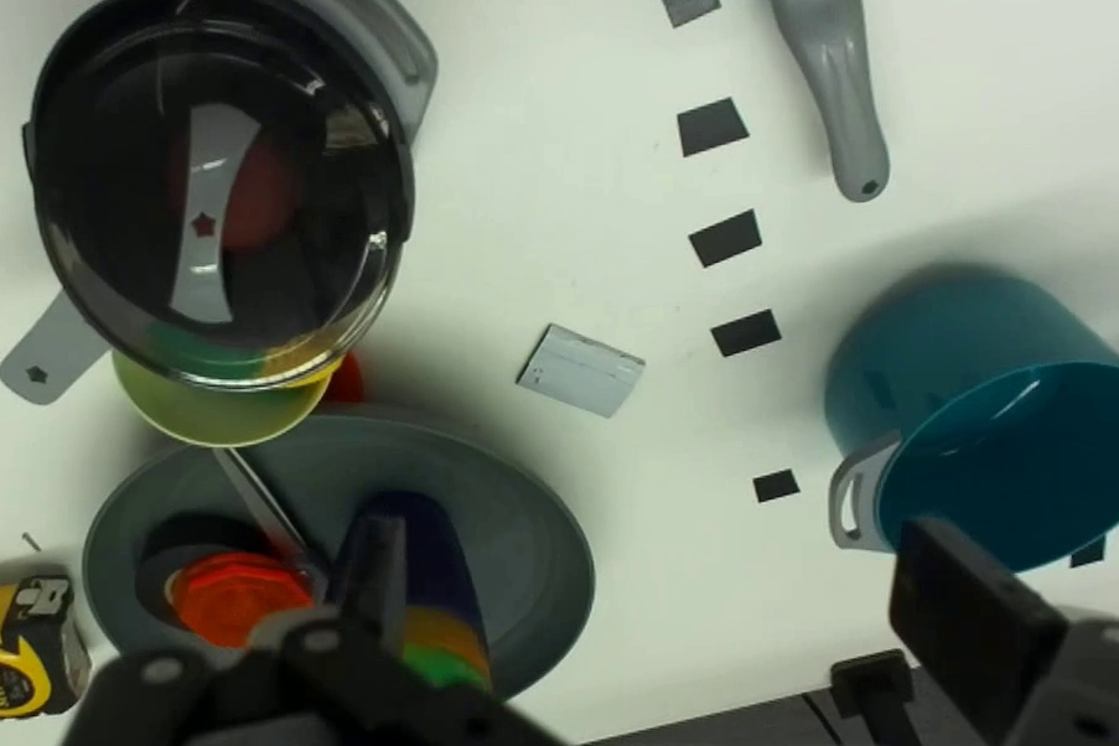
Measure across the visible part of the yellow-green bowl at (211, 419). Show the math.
True span: about 6.9 cm
Edge pixels: (129, 398), (316, 405)
Apparent span = sqrt((316 - 129)^2 + (405 - 398)^2) = 187 px
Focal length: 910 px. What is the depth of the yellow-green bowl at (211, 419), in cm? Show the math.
Depth = focal length * true span / apparent span = 910 * 6.9 / 187 = 33.6 cm
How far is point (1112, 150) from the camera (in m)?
0.368
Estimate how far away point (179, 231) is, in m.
0.284
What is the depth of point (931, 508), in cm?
41.5
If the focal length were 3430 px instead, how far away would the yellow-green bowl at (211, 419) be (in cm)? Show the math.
Depth = focal length * true span / apparent span = 3430 * 6.9 / 187 = 126.6 cm
